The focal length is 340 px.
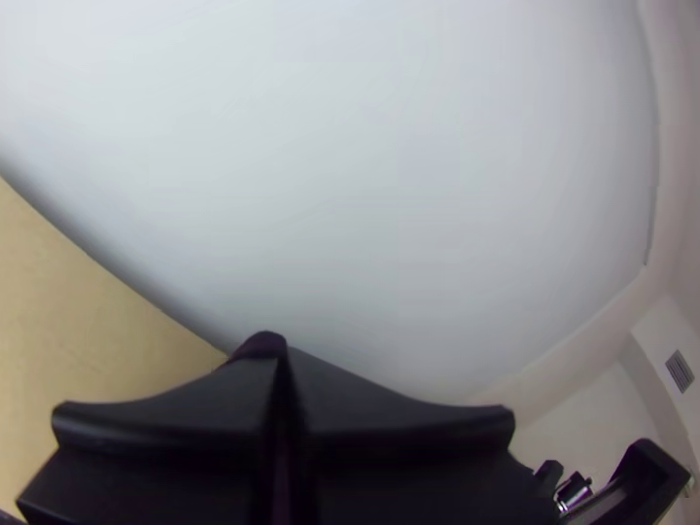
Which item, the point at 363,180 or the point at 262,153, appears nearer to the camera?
the point at 262,153

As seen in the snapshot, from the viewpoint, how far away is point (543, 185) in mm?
604

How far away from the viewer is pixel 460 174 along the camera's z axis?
0.547 meters

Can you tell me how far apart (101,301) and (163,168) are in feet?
0.704

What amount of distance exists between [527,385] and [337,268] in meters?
1.167

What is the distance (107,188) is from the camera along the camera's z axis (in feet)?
1.332

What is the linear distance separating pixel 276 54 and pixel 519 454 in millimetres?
2262

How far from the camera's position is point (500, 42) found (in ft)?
1.373

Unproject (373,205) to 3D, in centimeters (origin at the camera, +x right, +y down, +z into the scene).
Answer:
(4.1, -9.2, 54.5)

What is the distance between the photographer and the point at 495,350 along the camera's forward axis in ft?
3.108

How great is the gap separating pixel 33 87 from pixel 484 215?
80.9cm

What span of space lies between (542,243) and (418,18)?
562 millimetres

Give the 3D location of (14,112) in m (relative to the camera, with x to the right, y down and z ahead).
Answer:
(-0.498, -0.247, 0.277)

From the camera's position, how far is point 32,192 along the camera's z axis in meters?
0.356

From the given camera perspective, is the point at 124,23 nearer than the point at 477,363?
Yes

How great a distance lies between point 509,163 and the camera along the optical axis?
557 millimetres

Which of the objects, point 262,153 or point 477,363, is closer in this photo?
point 262,153

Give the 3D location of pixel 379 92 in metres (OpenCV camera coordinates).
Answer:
(0.052, -0.242, 0.440)

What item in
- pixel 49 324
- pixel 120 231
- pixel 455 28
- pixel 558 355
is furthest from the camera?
pixel 558 355

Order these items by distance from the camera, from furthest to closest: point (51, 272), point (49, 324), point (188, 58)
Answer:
point (188, 58), point (51, 272), point (49, 324)

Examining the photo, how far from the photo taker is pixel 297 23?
360 millimetres

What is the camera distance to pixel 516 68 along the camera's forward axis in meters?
0.448

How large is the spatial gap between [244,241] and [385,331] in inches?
15.06
